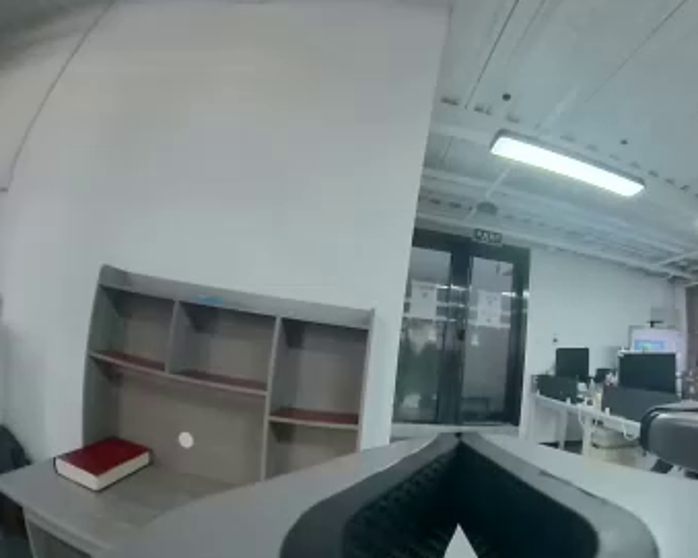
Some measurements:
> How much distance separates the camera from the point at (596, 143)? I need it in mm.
1772 millimetres
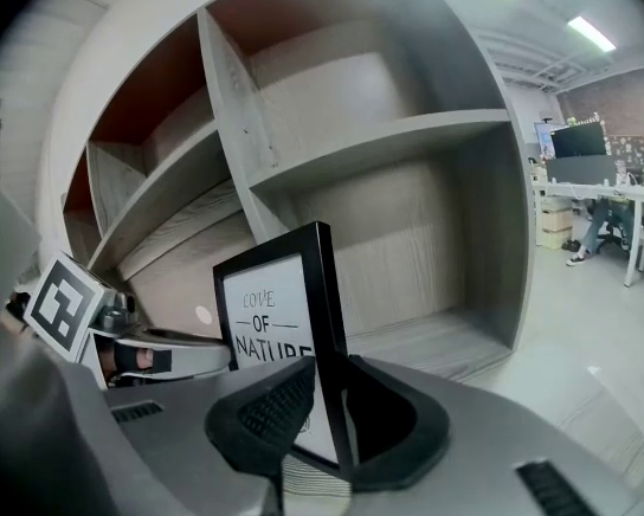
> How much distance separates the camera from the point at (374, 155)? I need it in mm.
168 millimetres
